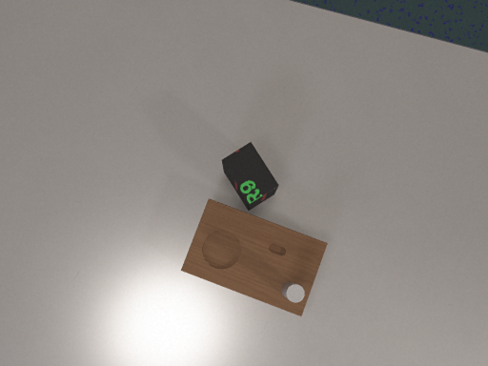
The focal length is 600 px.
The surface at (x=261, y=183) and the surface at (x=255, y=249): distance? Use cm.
6cm
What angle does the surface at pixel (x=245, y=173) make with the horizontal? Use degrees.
0°
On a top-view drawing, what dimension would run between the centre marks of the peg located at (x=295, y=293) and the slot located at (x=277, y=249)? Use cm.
3cm
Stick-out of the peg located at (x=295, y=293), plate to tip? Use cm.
5cm
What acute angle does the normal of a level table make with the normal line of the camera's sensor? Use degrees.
8°
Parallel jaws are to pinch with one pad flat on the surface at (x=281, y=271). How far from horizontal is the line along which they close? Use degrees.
90°
